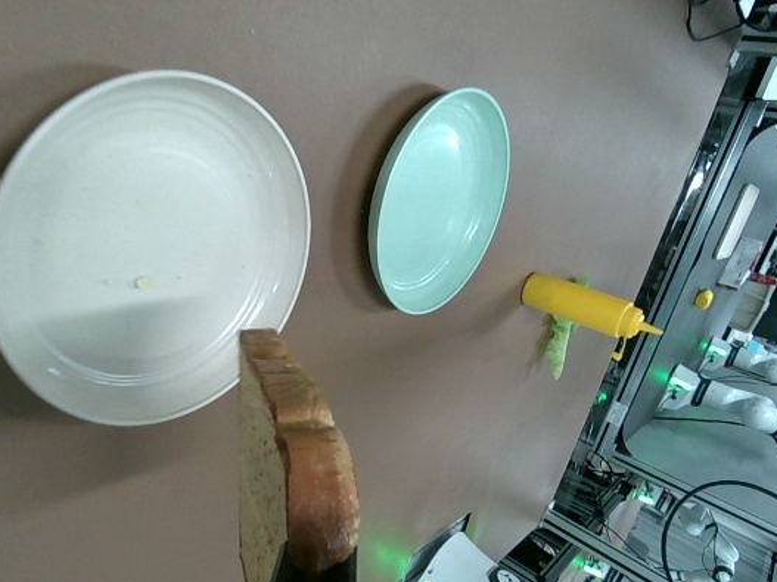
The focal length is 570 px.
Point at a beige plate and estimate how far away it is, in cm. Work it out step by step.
Position in the image: (142, 223)
Edges: (27, 384), (261, 107)
Size in the image = sqrt((261 - 27)^2 + (384 - 107)^2) = 363 px
Actual size ≈ 19.7 cm
Distance = focal length * actual size / size in the image = 570 * 19.7 / 363 = 30.9 cm
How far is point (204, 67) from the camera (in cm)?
31.6
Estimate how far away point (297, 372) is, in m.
0.189
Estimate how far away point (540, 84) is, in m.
0.610
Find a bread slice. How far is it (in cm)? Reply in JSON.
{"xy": [297, 472], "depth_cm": 13.9}
